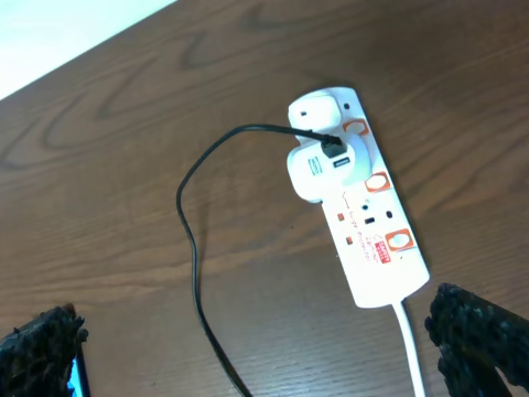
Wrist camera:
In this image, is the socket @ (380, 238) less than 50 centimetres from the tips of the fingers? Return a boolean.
true
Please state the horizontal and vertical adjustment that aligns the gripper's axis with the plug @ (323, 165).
right: 7.1 centimetres, then down: 3.1 centimetres
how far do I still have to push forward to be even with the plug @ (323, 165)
about 21.6 centimetres
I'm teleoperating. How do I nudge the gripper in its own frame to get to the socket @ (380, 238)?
right: 12.2 centimetres, then down: 9.0 centimetres, then forward: 19.5 centimetres
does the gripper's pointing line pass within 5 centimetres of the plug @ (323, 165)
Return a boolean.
false
